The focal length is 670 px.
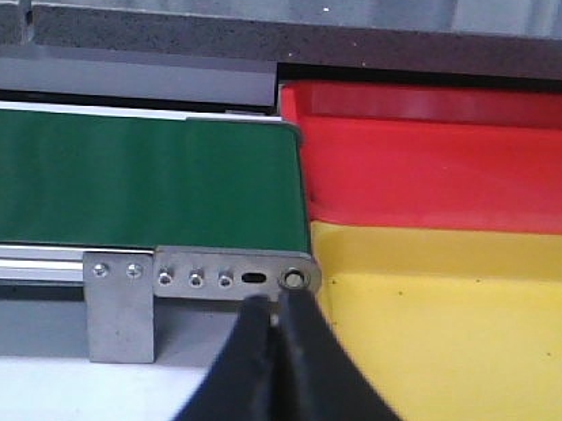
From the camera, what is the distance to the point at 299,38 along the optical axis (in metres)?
0.589

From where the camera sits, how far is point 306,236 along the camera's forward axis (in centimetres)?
33.9

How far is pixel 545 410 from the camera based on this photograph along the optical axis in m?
0.343

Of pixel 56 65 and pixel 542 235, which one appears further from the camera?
pixel 56 65

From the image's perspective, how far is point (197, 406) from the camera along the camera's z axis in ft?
0.264

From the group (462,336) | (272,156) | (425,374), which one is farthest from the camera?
(272,156)

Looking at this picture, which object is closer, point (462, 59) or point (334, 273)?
point (334, 273)

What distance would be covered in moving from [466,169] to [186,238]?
31.1 centimetres

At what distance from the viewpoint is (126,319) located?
13.37 inches

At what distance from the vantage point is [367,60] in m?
0.599

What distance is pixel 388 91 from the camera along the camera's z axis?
622 millimetres

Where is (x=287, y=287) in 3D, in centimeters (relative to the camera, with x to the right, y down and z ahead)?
(0.3, 3.7, 33.0)

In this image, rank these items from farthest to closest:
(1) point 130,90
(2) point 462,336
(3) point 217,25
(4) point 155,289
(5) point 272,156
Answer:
(1) point 130,90 → (3) point 217,25 → (5) point 272,156 → (2) point 462,336 → (4) point 155,289

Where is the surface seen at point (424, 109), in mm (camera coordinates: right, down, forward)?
(136, -96, 631)

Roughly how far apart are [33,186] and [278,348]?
0.302 metres

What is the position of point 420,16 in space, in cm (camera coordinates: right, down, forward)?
(13.2, -18.4, 62.6)

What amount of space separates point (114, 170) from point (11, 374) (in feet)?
0.391

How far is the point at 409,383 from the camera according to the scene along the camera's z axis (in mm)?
351

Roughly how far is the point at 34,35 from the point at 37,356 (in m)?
0.339

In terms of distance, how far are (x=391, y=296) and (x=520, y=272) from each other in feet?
0.291

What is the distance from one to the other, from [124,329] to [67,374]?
37 millimetres

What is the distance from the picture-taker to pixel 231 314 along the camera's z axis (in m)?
0.392

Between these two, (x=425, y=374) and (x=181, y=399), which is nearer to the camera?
(x=181, y=399)
